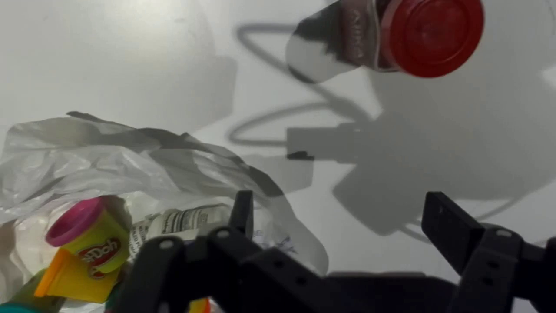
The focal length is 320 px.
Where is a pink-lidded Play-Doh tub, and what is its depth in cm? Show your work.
Pixel: (85, 231)
Edge pixels: (67, 211), (113, 270)
Size in the image = sqrt((113 - 67)^2 + (270 - 211)^2) = 75 px
Physical size ≈ 6.6 cm
Distance = focal length * physical size / size in the image = 320 * 6.6 / 75 = 28.2 cm
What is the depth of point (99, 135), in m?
0.24
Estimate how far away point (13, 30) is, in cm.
23.4
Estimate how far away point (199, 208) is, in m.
0.28
